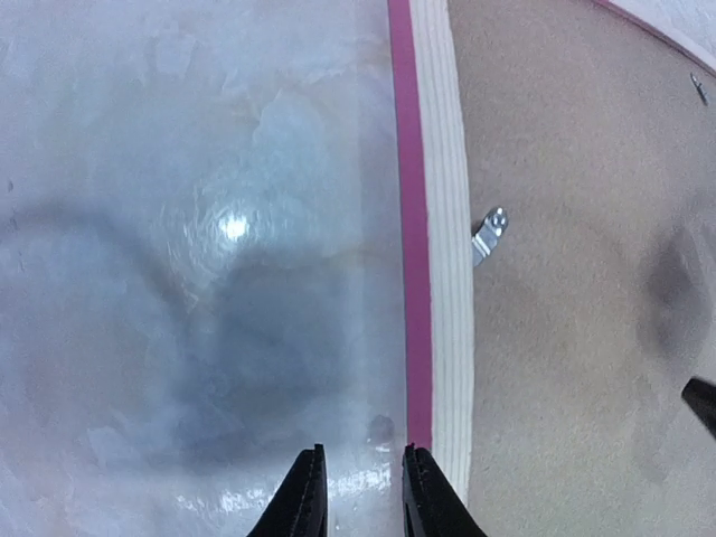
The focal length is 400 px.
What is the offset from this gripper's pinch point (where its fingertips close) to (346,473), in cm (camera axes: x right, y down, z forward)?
(-0.6, 1.8, 2.7)

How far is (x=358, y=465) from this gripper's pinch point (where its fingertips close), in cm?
3.2

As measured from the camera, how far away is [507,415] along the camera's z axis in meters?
0.137

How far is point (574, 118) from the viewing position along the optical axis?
0.148 meters

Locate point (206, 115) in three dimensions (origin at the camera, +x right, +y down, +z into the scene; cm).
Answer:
(-4.8, -4.8, 11.1)

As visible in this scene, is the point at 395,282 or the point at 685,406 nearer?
the point at 395,282

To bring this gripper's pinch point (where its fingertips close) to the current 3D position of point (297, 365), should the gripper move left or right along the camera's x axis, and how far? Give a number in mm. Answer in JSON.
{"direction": "left", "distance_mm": 20}

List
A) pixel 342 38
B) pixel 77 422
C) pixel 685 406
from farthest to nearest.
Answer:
pixel 685 406
pixel 342 38
pixel 77 422

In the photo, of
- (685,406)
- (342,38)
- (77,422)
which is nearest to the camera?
(77,422)

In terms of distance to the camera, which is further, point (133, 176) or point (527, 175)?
point (527, 175)

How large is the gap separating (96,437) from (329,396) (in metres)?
0.080

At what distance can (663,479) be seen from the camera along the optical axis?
172mm

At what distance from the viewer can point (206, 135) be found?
11.1 centimetres

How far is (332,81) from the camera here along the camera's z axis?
121mm

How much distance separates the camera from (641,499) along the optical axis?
0.166m

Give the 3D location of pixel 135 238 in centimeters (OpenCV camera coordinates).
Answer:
(-6.7, -0.9, 10.6)

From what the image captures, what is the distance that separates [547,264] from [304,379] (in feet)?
0.327

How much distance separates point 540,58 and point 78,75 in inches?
7.18

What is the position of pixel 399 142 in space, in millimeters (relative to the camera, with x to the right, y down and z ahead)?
(13, -42, 125)

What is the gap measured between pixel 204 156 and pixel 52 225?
55mm

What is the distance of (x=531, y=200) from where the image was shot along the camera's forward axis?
14.0 centimetres

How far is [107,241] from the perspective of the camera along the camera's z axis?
0.103 meters

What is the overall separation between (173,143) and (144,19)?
5.2 centimetres

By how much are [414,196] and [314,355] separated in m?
0.057

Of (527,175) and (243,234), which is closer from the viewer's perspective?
(243,234)

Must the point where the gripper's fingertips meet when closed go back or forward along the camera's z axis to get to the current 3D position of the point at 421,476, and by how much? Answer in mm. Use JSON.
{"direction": "back", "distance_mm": 19}

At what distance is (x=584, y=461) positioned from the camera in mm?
149
